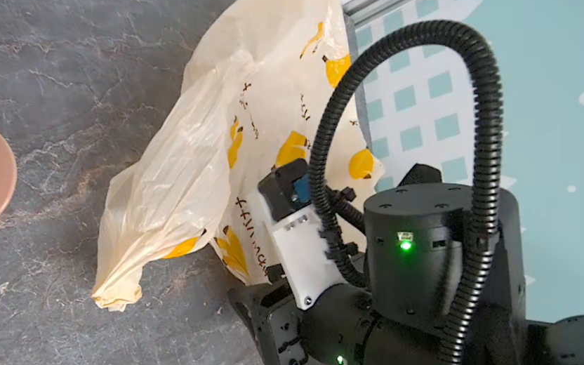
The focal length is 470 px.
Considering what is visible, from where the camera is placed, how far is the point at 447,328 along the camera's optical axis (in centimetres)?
24.9

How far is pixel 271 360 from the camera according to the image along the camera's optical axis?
1.122 feet

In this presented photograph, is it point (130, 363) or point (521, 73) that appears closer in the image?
point (130, 363)

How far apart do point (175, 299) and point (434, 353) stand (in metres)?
0.20

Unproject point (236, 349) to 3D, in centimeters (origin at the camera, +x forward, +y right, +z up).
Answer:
(42.5, -5.1, -14.4)

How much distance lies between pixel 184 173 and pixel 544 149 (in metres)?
0.55

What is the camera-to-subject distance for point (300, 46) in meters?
0.46

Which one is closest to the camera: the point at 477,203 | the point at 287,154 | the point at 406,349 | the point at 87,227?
the point at 477,203

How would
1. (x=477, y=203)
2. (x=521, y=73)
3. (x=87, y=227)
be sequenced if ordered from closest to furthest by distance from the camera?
(x=477, y=203), (x=87, y=227), (x=521, y=73)

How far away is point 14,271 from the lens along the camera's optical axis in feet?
0.86

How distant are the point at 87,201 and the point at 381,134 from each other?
1.907 feet

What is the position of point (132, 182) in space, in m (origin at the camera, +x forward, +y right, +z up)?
(0.290, -0.102, 0.001)

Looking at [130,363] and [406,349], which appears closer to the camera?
[406,349]

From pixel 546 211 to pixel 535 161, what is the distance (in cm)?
6.1

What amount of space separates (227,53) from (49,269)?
0.638ft

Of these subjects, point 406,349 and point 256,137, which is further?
point 256,137

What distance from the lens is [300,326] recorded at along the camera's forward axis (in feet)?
1.14

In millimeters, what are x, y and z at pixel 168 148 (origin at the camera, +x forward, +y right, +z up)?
(295, -79, 21)

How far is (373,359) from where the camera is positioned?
30.1 cm

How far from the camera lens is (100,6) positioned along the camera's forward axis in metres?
0.38

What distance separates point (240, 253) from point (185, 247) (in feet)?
0.40

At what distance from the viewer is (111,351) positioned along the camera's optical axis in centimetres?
31.1

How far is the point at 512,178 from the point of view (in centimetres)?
72.2
